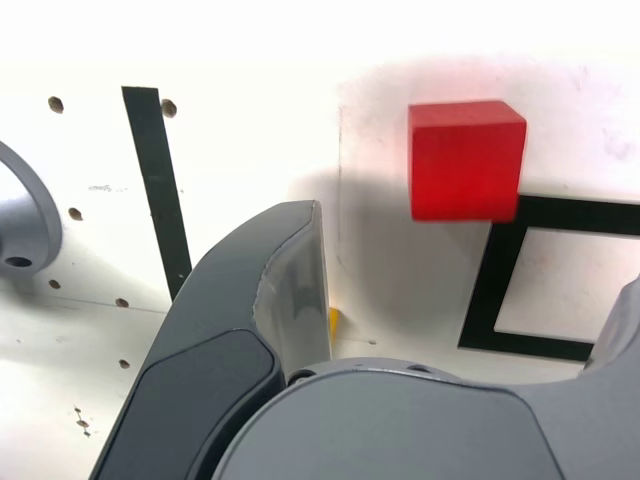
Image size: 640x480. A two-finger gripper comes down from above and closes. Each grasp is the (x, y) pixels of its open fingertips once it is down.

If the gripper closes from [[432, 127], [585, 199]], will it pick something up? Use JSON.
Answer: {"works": false, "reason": "finger_hits_object"}

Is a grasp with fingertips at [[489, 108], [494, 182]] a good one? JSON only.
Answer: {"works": false, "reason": "too_narrow"}

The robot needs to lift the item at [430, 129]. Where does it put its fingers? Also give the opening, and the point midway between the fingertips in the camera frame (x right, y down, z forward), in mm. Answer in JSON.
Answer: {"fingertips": [[382, 154], [530, 147]], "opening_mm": 62, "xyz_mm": [60, -39, 169]}

